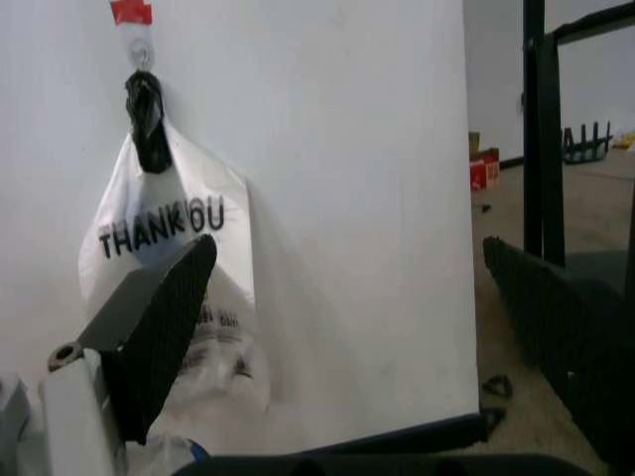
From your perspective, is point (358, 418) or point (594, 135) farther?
point (594, 135)

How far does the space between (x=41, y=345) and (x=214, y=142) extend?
431 mm

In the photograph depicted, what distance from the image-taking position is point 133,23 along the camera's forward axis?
49.1cm

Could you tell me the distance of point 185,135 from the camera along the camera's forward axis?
0.523 m

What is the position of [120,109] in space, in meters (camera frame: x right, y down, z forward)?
(-0.310, -0.159, 0.513)

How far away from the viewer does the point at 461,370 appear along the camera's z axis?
2.015 ft

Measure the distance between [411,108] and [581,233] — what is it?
138.2 cm

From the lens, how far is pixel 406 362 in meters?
0.608

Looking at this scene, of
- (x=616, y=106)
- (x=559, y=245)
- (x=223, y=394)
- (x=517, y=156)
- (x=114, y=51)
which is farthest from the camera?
(x=517, y=156)

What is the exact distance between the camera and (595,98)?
234.0cm

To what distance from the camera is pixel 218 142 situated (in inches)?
20.75

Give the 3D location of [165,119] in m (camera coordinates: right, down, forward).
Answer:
(-0.235, -0.145, 0.507)

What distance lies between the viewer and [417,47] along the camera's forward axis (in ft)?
1.662

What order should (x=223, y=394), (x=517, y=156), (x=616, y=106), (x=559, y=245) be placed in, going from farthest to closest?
(x=517, y=156) > (x=616, y=106) > (x=559, y=245) > (x=223, y=394)

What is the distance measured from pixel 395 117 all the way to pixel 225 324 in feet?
1.248

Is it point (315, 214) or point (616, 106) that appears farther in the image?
point (616, 106)

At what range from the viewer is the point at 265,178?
21.24 inches

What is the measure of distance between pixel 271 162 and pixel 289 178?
0.035 metres

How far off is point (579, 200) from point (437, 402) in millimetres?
1745

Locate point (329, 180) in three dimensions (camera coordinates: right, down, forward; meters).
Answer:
(0.027, -0.076, 0.542)

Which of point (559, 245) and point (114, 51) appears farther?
point (559, 245)

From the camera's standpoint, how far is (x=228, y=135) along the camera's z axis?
0.525 meters

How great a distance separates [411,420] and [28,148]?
2.519 ft
